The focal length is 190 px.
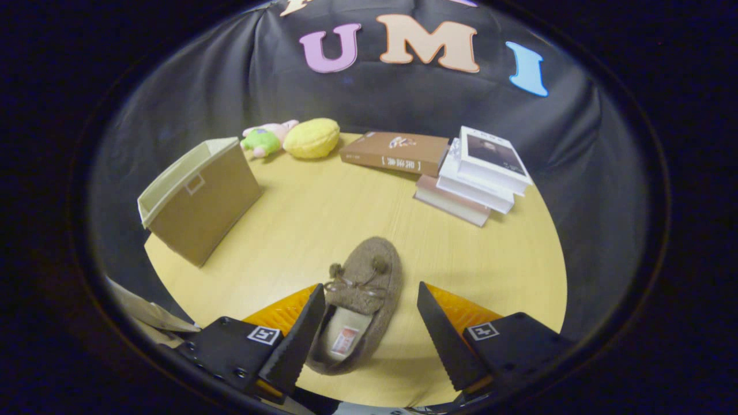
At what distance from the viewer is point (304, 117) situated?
771 millimetres

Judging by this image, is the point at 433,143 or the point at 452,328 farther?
the point at 433,143

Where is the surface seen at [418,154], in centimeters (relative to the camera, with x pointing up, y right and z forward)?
(15.9, 10.3, 40.7)

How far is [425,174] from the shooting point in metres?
0.400

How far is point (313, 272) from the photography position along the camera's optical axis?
11.32 inches

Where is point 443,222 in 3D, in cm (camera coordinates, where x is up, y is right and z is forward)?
(-1.6, 13.4, 34.6)

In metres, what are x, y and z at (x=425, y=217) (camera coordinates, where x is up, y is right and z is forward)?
(-0.005, 0.099, 0.357)

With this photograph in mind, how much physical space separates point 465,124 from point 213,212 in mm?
829

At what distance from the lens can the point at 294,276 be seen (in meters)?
0.280

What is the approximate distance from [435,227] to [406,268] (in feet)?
0.351

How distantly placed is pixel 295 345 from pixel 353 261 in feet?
0.584

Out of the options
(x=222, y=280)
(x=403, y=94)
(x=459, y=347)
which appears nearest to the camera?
(x=459, y=347)

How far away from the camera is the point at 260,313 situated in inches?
3.43

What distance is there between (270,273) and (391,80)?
2.595 ft

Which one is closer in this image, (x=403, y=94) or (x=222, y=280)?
(x=222, y=280)

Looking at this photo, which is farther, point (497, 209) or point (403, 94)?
point (403, 94)

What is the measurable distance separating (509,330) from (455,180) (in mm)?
323

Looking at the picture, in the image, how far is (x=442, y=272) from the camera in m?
0.279

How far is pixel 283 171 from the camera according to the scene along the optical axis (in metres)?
0.487

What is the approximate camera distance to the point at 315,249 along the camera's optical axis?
0.318 m

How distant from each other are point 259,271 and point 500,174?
497 millimetres

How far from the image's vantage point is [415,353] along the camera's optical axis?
0.191 m

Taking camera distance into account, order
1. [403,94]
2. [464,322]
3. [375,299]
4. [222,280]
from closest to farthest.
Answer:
[464,322] → [375,299] → [222,280] → [403,94]
